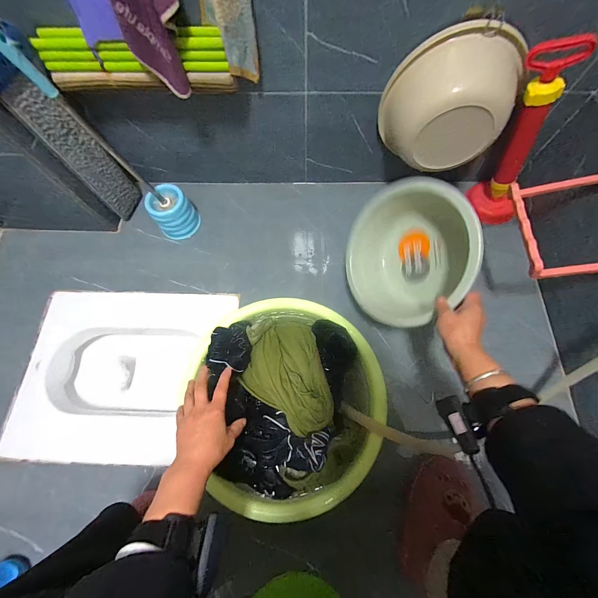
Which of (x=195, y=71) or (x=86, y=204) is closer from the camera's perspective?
(x=195, y=71)

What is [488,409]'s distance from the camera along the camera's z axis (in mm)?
338

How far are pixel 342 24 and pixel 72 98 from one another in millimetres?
643

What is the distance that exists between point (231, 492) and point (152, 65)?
0.805 meters

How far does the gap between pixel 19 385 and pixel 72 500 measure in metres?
0.332

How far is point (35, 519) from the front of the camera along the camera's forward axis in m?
0.614

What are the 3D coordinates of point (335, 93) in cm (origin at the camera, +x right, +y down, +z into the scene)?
(8.5, -47.9, 63.0)

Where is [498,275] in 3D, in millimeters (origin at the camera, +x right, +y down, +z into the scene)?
(547, -64, 741)

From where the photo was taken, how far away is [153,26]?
1.558ft

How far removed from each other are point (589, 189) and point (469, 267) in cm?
44.9

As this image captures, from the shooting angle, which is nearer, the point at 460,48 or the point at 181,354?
the point at 460,48

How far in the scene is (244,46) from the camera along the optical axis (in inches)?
20.76

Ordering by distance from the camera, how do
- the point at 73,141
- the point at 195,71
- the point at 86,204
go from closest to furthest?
the point at 195,71
the point at 73,141
the point at 86,204

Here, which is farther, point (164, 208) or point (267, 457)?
point (164, 208)

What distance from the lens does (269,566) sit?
52.2 centimetres

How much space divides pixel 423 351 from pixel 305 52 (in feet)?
2.345

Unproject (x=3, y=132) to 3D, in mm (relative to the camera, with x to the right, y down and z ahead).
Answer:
(-613, -345, 561)

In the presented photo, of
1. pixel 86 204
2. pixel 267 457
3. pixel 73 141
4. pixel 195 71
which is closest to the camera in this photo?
pixel 267 457

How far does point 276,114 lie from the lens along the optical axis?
68.7cm

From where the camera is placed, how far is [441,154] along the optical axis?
0.623m

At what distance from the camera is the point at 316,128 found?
71.7cm

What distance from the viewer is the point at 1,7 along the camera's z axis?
53.1cm

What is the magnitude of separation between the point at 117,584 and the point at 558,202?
1041 mm
